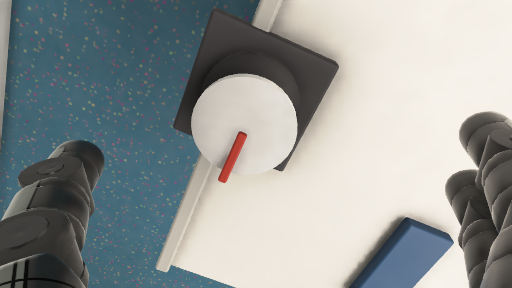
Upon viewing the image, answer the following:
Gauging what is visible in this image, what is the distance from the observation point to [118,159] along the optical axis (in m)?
1.169

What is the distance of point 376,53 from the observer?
176 millimetres

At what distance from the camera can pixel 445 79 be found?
0.179 metres

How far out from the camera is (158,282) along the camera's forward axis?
1428 mm

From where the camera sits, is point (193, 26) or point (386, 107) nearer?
point (386, 107)

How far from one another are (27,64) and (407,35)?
1.185 meters

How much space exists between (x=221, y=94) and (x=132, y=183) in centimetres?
116.9

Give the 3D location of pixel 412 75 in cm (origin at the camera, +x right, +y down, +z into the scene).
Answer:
(8.4, -3.7, 17.9)

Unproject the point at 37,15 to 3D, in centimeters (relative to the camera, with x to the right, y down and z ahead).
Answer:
(-63.2, -37.2, 97.1)

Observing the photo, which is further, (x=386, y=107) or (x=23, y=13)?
(x=23, y=13)

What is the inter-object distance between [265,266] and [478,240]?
0.175m

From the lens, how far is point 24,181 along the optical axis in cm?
10.1

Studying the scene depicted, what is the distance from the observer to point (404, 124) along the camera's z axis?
19.2cm

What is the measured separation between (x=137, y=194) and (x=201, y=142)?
1174mm

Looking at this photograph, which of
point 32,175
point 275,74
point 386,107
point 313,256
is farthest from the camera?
point 313,256

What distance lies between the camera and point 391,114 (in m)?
0.190

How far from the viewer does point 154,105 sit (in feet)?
3.514

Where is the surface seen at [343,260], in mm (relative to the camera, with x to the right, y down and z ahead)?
(63, 83, 240)

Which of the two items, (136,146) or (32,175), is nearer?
(32,175)

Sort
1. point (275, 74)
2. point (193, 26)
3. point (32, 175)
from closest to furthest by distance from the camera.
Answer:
point (32, 175) < point (275, 74) < point (193, 26)

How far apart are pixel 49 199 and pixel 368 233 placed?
0.196 meters

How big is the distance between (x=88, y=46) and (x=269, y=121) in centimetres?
103.9

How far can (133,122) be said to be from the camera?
1.102 meters
